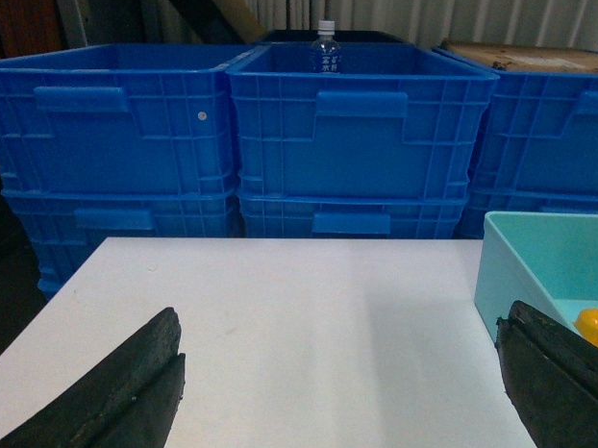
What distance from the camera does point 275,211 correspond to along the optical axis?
539 millimetres

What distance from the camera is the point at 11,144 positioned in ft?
1.629

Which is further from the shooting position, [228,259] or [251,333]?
[228,259]

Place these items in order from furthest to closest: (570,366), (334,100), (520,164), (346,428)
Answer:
1. (520,164)
2. (334,100)
3. (346,428)
4. (570,366)

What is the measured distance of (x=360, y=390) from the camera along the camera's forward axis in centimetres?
31.8

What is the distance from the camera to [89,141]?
491 millimetres

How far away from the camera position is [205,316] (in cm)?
40.4

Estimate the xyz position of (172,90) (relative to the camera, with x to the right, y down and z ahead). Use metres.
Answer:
(-0.147, -0.155, 0.459)

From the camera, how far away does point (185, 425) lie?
0.293 m

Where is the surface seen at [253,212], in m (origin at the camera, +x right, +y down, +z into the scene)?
(-0.063, -0.015, 0.543)

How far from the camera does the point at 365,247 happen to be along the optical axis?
51.3 centimetres

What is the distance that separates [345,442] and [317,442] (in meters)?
0.020

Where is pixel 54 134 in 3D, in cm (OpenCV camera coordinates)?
(-30.0, -11.0, 48.6)

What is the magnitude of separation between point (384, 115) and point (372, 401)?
1.010 feet

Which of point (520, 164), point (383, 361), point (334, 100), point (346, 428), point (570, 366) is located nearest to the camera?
point (570, 366)

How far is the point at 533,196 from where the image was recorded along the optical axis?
0.538m

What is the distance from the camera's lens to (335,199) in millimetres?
524

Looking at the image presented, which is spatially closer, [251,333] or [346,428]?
[346,428]

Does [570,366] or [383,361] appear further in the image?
[383,361]

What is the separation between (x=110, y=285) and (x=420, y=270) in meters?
0.366

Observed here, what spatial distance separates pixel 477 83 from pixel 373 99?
0.401 ft

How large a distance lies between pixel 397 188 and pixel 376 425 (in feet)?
1.020

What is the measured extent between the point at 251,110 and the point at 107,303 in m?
0.275
